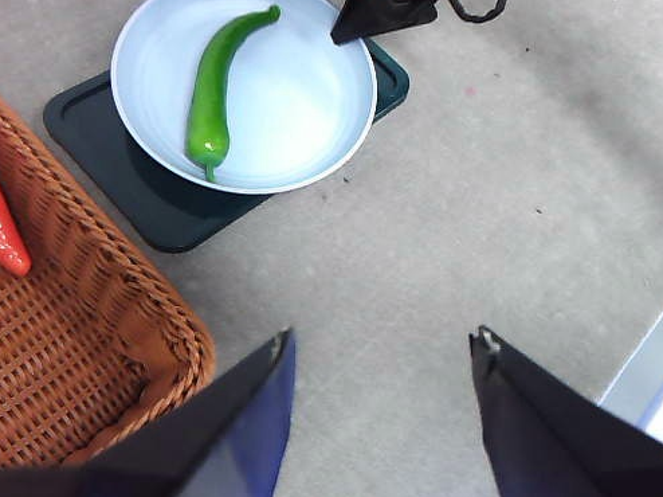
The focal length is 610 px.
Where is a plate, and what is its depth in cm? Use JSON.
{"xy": [302, 90], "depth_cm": 52.1}
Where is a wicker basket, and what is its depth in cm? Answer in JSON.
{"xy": [70, 355], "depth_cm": 37.9}
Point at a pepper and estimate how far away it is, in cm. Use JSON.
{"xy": [207, 143], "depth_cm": 44.4}
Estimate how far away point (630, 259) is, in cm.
51.3
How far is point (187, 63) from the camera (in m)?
0.496
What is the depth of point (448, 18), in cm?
60.7
